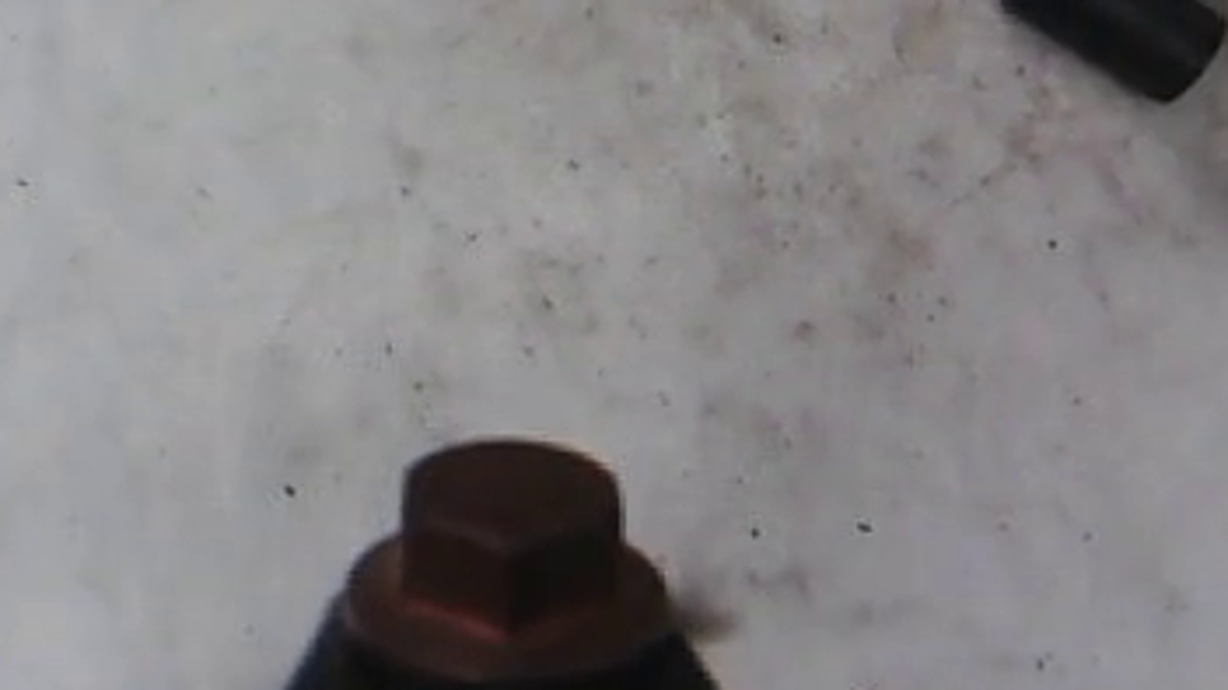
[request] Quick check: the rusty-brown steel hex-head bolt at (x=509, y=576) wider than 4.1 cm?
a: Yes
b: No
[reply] b
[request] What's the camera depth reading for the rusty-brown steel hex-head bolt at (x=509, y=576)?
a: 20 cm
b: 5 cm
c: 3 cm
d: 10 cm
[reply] d
